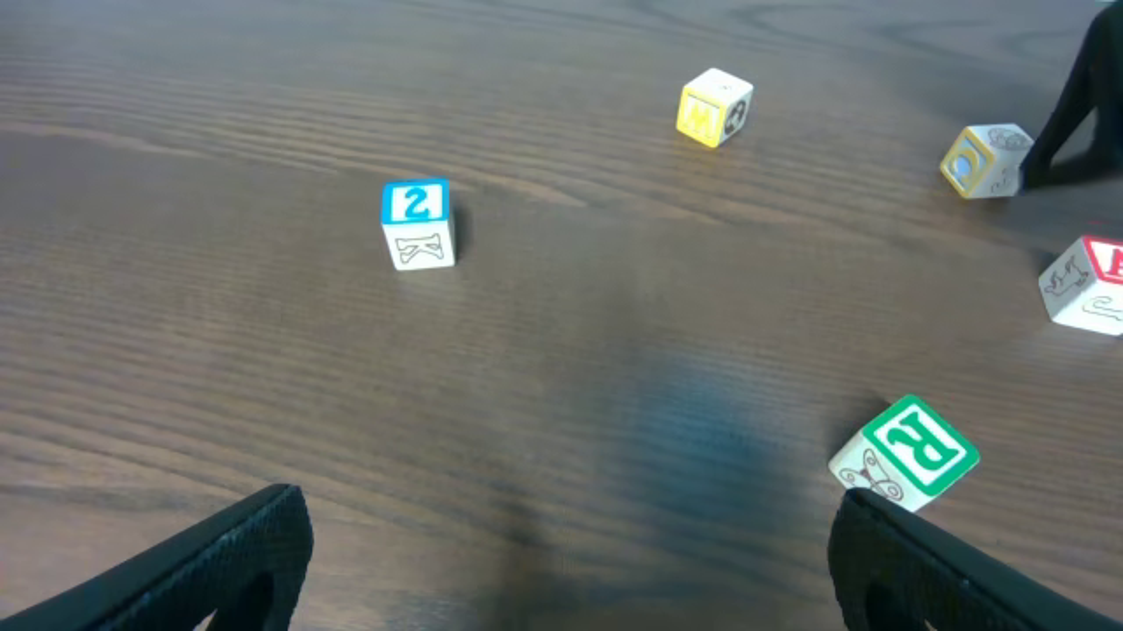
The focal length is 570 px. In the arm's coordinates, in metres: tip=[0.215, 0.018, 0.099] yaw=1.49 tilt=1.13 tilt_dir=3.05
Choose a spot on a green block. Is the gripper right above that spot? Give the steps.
Green block: at (904, 456)
Spot straight below the gripper: below the image
Error right in the image ≈ 0.117 m
Error up in the image ≈ 0.050 m
Image right, in the arm's axes = (cos(yaw), sin(yaw)) = (cos(1.49), sin(1.49)) = (0.081, 0.997)
Image up, in the arm's axes = (-sin(yaw), cos(yaw)) = (-0.997, 0.081)
Move = error right × image right + error up × image up = 0.117 × (0.081, 0.997) + 0.050 × (-0.997, 0.081) = (-0.040, 0.121) m
Goal = tip + move = (0.215, 0.018) + (-0.040, 0.121) = (0.175, 0.139) m
Length of the move = √((-0.040)² + 0.121²) = 0.127 m
Lined up (within 0.02 m)? 0.127 ≥ 0.02, so no
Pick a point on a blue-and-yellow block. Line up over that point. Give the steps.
Blue-and-yellow block: at (983, 160)
Spot straight below the gripper: below the image
Error right in the image ≈ 0.226 m
Error up in the image ≈ 0.224 m
Image right, in the arm's axes = (cos(yaw), sin(yaw)) = (cos(1.49), sin(1.49)) = (0.081, 0.997)
Image up, in the arm's axes = (-sin(yaw), cos(yaw)) = (-0.997, 0.081)
Move = error right × image right + error up × image up = 0.226 × (0.081, 0.997) + 0.224 × (-0.997, 0.081) = (-0.205, 0.243) m
Goal = tip + move = (0.215, 0.018) + (-0.205, 0.243) = (0.010, 0.261) m
Length of the move = √((-0.205)² + 0.243²) = 0.318 m
Lined up before the move (within 0.02 m)? 0.318 ≥ 0.02, so no
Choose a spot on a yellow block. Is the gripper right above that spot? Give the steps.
Yellow block: at (713, 111)
Spot straight below the gripper: below the image
Error right in the image ≈ 0.085 m
Error up in the image ≈ 0.263 m
Image right, in the arm's axes = (cos(yaw), sin(yaw)) = (cos(1.49), sin(1.49)) = (0.081, 0.997)
Image up, in the arm's axes = (-sin(yaw), cos(yaw)) = (-0.997, 0.081)
Move = error right × image right + error up × image up = 0.085 × (0.081, 0.997) + 0.263 × (-0.997, 0.081) = (-0.255, 0.106) m
Goal = tip + move = (0.215, 0.018) + (-0.255, 0.106) = (-0.040, 0.124) m
Length of the move = √((-0.255)² + 0.106²) = 0.276 m
Lined up (within 0.02 m)? 0.276 ≥ 0.02, so no
